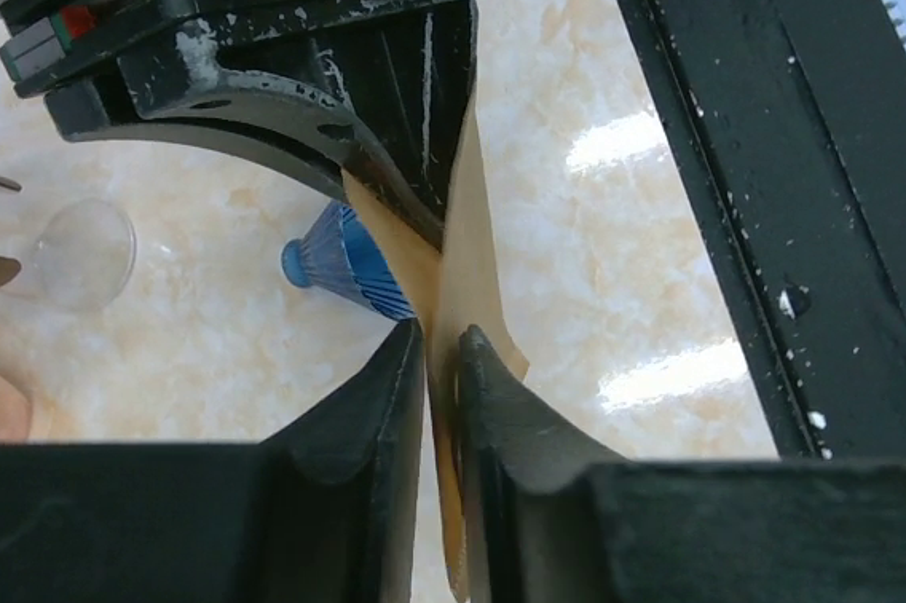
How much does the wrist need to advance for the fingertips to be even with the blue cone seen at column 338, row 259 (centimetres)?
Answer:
13.2
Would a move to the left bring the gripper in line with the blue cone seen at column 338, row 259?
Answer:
Yes.
